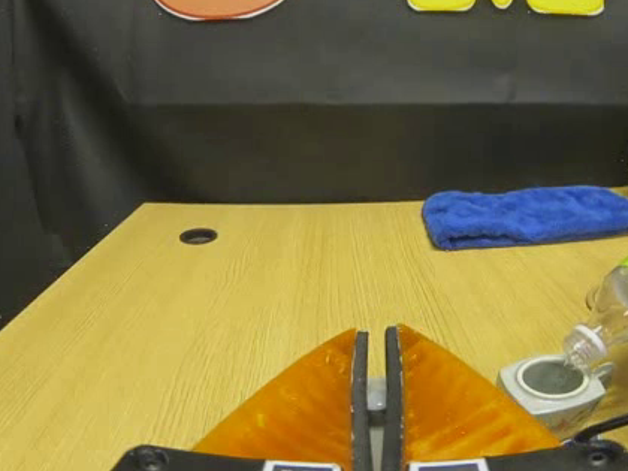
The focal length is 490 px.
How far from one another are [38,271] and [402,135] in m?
0.689

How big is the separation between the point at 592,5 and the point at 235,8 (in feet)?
1.896

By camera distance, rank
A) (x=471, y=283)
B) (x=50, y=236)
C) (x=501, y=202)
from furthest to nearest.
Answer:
(x=50, y=236) → (x=501, y=202) → (x=471, y=283)

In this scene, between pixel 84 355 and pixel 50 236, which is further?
pixel 50 236

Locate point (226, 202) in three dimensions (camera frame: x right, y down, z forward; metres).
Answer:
(-0.142, -0.057, 0.766)

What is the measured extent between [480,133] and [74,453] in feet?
2.245

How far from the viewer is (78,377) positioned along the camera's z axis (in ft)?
1.109

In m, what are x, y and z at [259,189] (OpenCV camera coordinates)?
(-0.087, -0.081, 0.751)

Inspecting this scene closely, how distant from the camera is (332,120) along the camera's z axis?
0.692 meters

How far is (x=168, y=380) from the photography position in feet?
1.142

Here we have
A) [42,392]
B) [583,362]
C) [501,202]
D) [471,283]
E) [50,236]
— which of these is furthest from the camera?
[50,236]

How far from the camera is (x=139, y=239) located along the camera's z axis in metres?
0.619

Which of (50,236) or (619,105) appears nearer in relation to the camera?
(619,105)

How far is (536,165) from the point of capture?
692 millimetres

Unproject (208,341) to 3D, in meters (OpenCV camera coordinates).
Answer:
(-0.092, 0.108, 0.405)

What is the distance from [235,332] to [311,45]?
1.589ft

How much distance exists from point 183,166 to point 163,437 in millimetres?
547

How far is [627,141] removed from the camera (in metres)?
0.658

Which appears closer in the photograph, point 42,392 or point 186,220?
point 42,392

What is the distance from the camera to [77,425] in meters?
0.285

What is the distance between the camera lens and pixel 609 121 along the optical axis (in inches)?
25.51

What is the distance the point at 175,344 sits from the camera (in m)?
0.396

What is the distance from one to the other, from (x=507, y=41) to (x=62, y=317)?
2.357 ft
